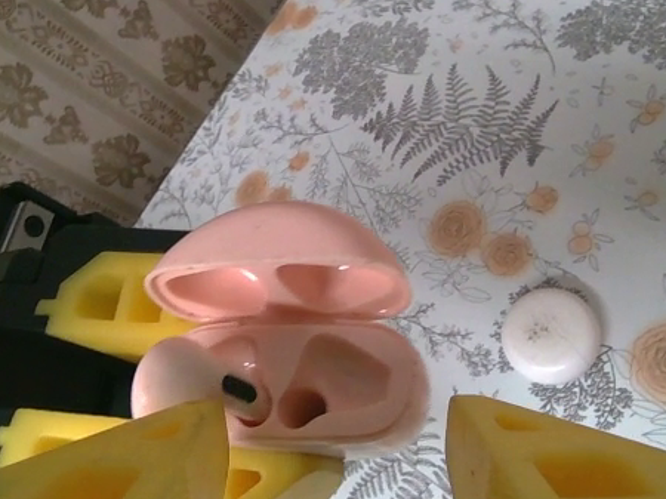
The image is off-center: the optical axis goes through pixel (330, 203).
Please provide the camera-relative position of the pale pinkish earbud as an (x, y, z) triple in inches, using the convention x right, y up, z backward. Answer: (-1.0, -1.1, -3.7)
